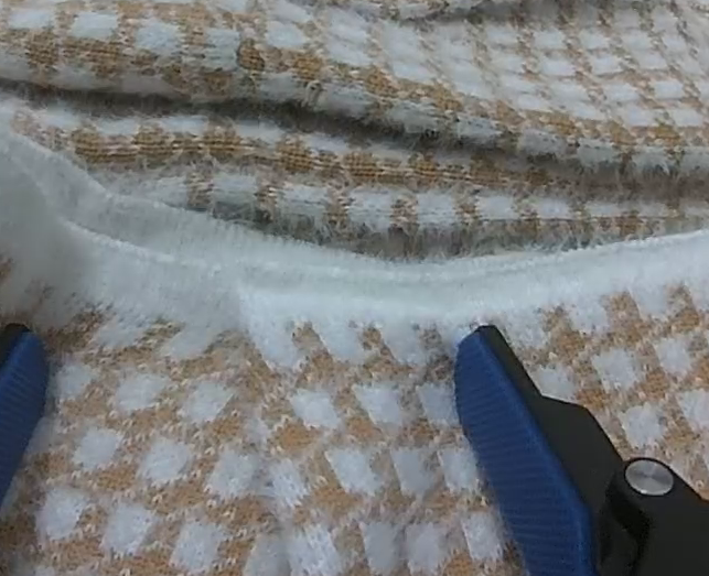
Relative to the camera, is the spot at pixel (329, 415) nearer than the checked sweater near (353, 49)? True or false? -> true
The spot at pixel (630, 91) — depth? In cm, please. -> About 14.3 centimeters.
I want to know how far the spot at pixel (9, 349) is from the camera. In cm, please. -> Maybe 9.5 centimeters.
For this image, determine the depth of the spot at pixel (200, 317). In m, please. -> Roughly 0.113 meters from the viewpoint.
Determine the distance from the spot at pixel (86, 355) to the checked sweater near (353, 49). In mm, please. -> Roughly 78 millimeters.
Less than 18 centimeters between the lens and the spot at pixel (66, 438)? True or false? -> true
